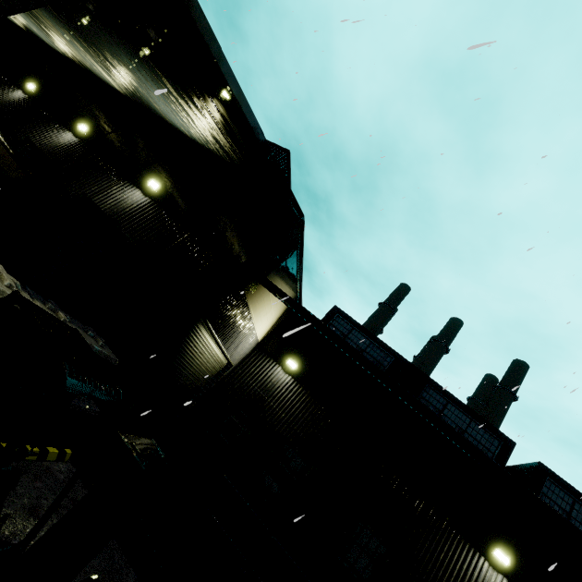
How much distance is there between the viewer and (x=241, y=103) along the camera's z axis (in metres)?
5.23

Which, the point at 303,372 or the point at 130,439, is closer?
the point at 130,439

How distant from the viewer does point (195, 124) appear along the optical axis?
26.7ft

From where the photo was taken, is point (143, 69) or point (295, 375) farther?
point (295, 375)

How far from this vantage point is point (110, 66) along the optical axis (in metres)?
9.16

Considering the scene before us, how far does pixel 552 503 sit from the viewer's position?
12.8 m

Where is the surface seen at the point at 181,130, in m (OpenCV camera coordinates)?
(-3.69, -5.41, 10.04)

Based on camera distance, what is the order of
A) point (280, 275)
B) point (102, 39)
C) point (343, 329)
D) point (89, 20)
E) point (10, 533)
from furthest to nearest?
1. point (343, 329)
2. point (280, 275)
3. point (102, 39)
4. point (89, 20)
5. point (10, 533)

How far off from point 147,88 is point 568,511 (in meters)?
22.5

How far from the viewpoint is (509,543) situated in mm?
9748

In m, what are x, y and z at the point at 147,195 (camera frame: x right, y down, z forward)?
(-4.81, -3.18, 9.95)

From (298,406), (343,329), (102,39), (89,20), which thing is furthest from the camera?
(343,329)

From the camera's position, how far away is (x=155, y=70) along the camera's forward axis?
6.63m

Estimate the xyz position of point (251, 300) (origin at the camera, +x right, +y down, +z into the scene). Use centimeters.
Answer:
(-137, 37, 1043)

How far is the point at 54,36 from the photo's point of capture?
11.2 metres

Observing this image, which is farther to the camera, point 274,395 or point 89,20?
point 274,395

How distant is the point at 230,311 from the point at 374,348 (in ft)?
32.5

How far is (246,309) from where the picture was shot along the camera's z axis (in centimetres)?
1054

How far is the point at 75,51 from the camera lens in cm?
1091

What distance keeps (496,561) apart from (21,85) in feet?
88.9

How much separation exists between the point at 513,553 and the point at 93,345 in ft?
45.5

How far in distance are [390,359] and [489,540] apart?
7930 mm

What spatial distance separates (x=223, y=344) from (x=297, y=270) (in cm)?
400
